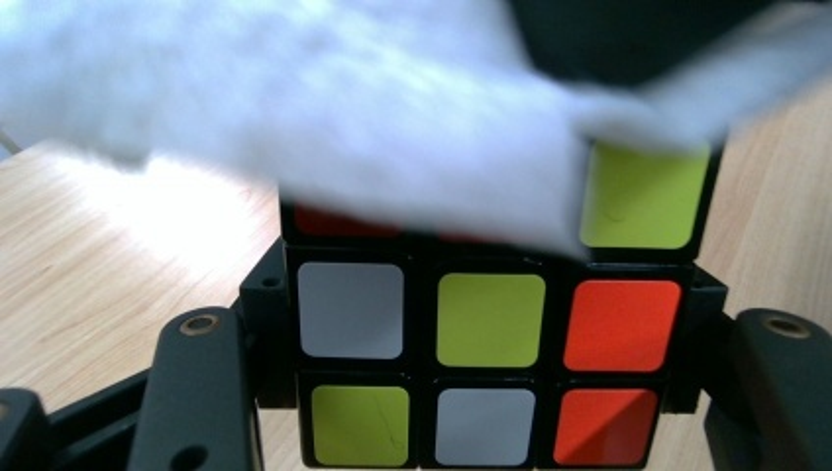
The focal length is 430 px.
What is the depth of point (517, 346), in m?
0.071
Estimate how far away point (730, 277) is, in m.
0.197
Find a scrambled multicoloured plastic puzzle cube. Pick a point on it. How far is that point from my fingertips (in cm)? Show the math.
Where the fingertips would meet: pixel (453, 242), depth ≈ 11.2 cm
Scrambled multicoloured plastic puzzle cube: pixel (483, 358), depth ≈ 7.2 cm
Forward = object depth − fingertip depth = 7.2 − 11.2 = -4.0 cm
Right of the fingertips ≈ 0.2 cm
Down from the fingertips ≈ 1.9 cm
Distance = √(forward² + right² + down²) = √((-4.0)² + 0.2² + 1.9²) = 4.4 cm
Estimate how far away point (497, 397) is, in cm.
7.3
